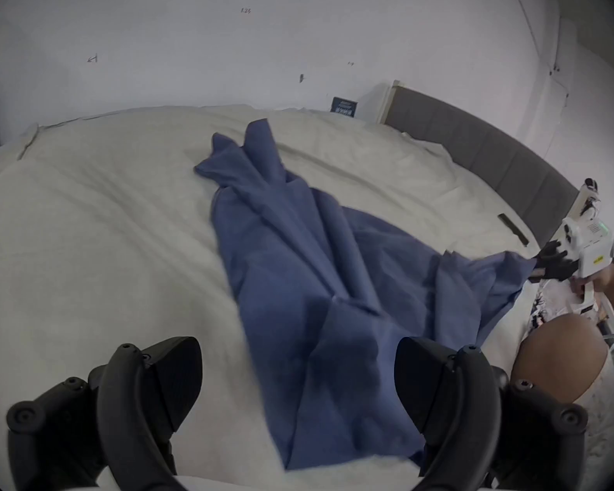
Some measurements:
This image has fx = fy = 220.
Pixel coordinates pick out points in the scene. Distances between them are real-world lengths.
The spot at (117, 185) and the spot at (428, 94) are 75.1 inches apart.
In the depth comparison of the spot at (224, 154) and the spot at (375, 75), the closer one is the spot at (224, 154).
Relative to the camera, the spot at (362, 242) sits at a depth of 10.4 inches.
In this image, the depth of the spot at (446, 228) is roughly 15.9 inches.
